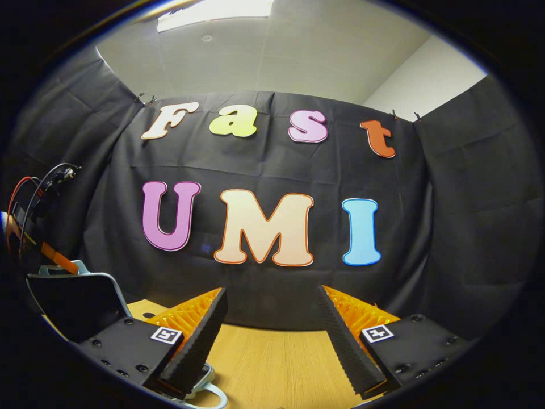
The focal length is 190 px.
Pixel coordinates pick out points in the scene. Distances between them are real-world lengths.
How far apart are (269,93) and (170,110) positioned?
63.4 cm

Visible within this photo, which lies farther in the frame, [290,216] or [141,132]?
[141,132]

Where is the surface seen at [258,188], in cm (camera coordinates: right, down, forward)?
(-5.6, -7.4, 72.8)

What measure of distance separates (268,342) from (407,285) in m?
0.70

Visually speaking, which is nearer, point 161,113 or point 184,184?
point 184,184

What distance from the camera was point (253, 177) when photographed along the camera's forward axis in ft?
2.43

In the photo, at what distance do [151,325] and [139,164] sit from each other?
95.1 cm

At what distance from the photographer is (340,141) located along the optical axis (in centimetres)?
82.6

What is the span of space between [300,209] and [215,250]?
373 millimetres

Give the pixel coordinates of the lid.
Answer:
(75, 307)

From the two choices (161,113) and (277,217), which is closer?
(277,217)

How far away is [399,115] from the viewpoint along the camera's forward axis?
1236 millimetres

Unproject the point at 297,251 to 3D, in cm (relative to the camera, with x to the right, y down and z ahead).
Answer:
(9.3, 20.2, 66.2)

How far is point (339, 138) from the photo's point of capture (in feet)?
2.73

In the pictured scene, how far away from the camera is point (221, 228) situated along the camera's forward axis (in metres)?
0.67

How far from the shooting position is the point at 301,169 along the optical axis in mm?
770

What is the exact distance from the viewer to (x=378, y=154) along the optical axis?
2.651 feet

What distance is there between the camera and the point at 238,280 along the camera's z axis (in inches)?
24.81
